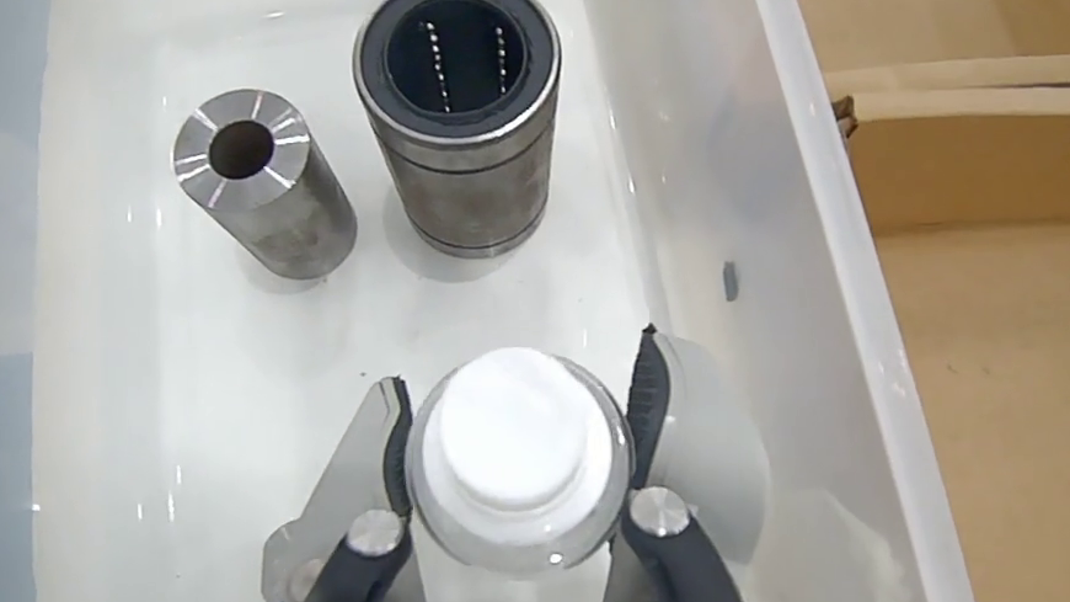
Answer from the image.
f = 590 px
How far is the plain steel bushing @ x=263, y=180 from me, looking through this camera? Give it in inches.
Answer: About 6.2 in.
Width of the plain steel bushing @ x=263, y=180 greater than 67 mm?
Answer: Nope.
